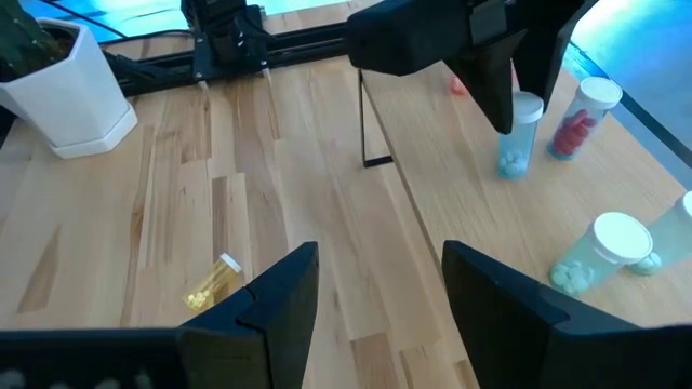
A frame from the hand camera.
(1) Let me know the depth of the white cap located at (x=599, y=91). Answer in centimeters. Tell me briefly.
Solution: 23.7 cm from the camera.
(2) teleop here, will the white cap located at (x=599, y=91) fit between the pads at 5 cm open? (yes/no)
Solution: Yes.
